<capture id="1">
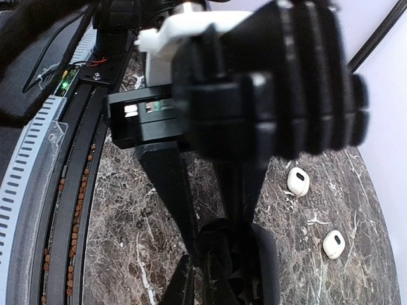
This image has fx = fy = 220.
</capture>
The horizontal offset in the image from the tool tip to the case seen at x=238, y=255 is 0.023 m right.
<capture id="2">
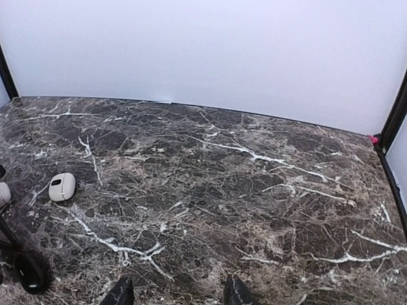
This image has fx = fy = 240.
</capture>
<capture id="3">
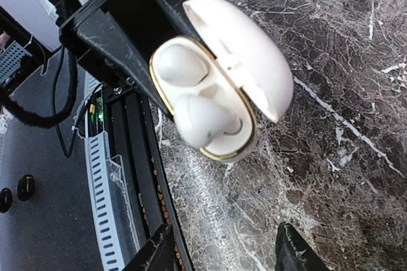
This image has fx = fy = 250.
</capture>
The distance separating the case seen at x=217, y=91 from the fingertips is 0.059 m.
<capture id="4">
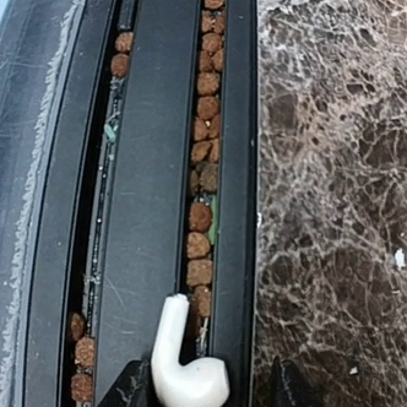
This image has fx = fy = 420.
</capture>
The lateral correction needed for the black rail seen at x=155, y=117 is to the left.
